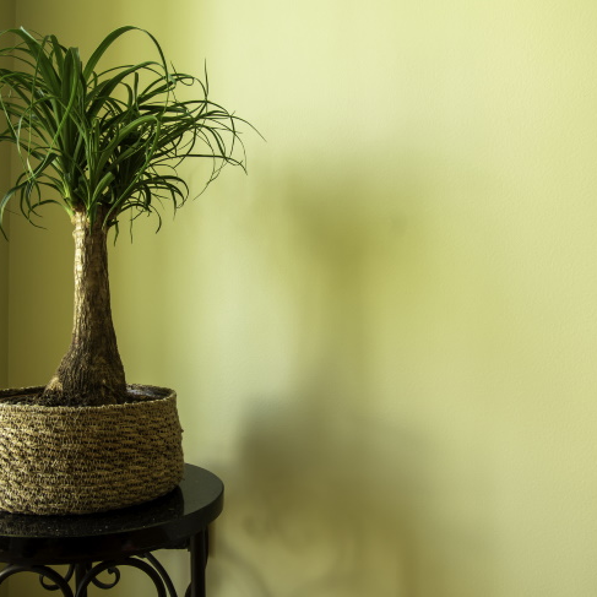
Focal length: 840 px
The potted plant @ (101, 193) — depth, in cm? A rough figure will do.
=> 99 cm from the camera.
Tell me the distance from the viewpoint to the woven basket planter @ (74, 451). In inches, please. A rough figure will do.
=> The woven basket planter @ (74, 451) sits about 36 in away.
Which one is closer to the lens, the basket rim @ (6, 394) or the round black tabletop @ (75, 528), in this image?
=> The round black tabletop.
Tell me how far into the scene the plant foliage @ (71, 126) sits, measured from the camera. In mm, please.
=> Its depth is about 994 mm.
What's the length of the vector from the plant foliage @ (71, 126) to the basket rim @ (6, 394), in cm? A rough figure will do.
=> Roughly 37 cm.
